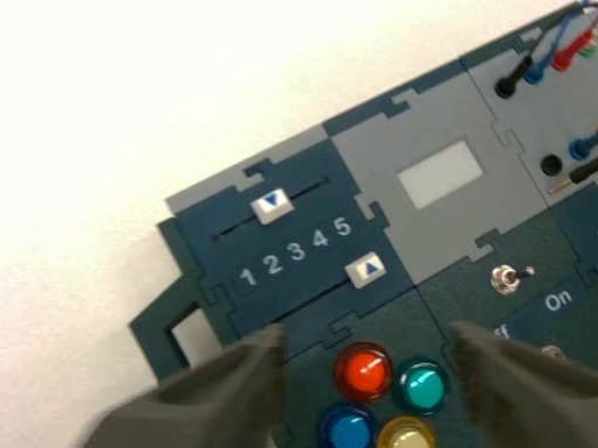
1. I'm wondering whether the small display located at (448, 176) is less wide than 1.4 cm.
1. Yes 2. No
2
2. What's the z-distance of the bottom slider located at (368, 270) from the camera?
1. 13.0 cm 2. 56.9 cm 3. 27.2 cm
3
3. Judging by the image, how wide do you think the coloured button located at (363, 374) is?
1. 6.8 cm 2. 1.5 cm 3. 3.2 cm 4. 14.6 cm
3
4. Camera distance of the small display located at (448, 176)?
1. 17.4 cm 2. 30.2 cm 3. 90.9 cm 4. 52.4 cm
2
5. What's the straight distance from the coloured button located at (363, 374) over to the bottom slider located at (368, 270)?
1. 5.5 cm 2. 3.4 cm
1
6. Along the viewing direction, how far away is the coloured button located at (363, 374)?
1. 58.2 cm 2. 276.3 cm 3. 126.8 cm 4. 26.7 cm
4
